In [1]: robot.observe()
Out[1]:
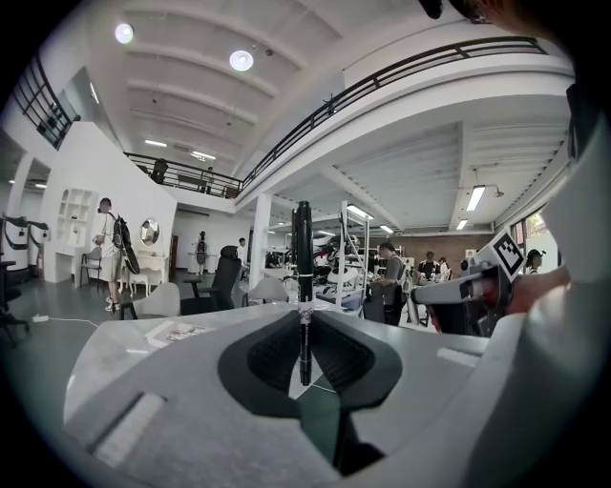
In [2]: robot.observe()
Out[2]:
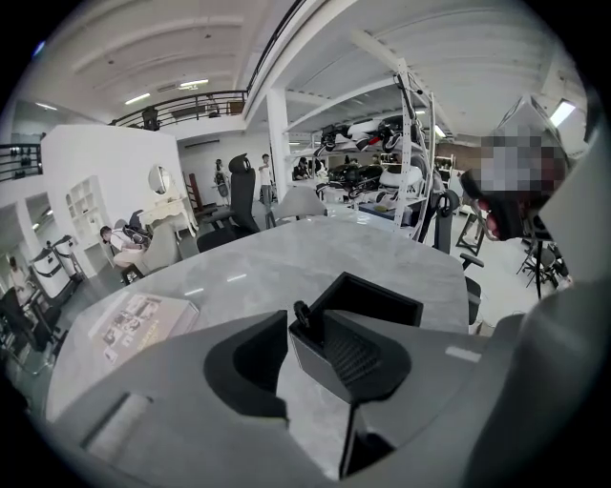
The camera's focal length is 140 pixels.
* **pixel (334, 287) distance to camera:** 0.15 m
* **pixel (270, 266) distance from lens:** 0.38 m
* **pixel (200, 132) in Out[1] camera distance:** 4.90 m
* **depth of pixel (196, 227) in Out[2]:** 2.76 m
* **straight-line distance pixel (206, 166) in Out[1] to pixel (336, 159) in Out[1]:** 8.22 m
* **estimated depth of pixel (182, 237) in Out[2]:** 2.53 m
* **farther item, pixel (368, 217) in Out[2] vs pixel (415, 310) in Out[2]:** Pixel (368, 217) in Out[2]
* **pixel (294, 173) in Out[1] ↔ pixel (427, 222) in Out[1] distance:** 5.32 m
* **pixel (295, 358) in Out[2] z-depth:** 0.18 m
